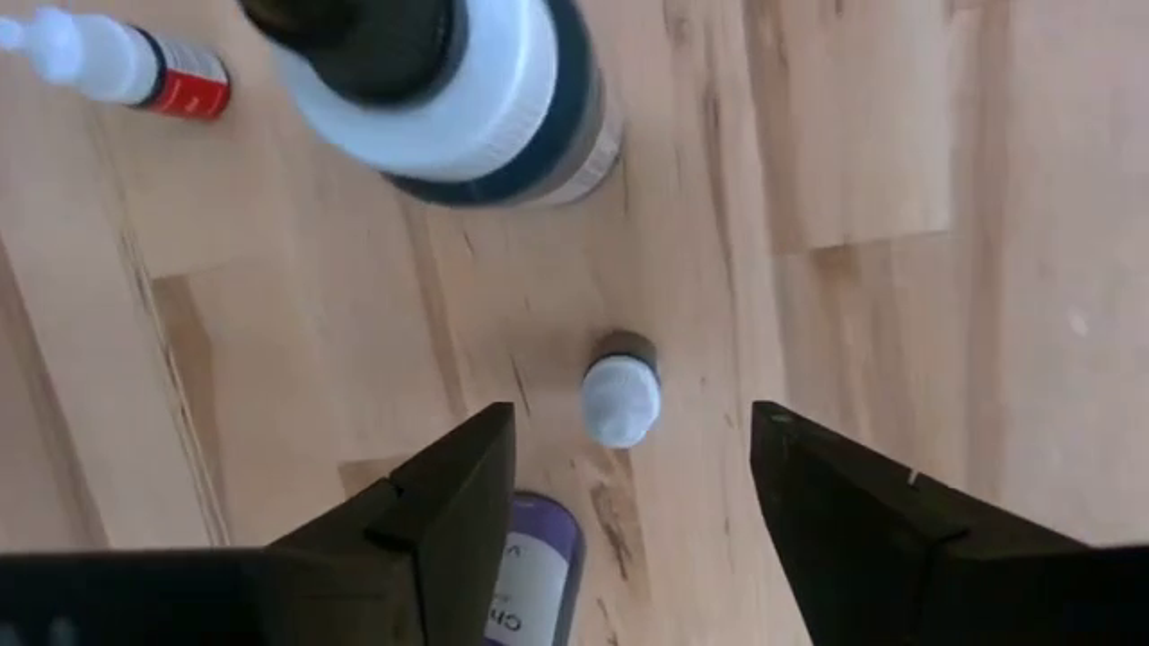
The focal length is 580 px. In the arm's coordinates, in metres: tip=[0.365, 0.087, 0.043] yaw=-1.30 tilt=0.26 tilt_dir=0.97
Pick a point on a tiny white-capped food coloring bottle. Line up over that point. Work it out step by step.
Tiny white-capped food coloring bottle: at (620, 395)
Where the gripper would land: (644, 405)
Error right in the image ~ -0.006 m
Error up in the image ~ 0.003 m
Image right, in the arm's axes = (cos(yaw), sin(yaw)) = (cos(-1.30), sin(-1.30)) = (0.267, -0.964)
Image up, in the arm's axes = (-sin(yaw), cos(yaw)) = (0.964, 0.267)
Move = error right * image right + error up * image up = -0.006 * (0.267, -0.964) + 0.003 * (0.964, 0.267) = (0.001, 0.007) m
New position = tip + move = (0.365, 0.087) + (0.001, 0.007) = (0.366, 0.094) m
Length of the move = sqrt(0.001**2 + 0.007**2) = 0.007 m
Already lined up (within 0.02 m)? 0.007 < 0.02, so yes
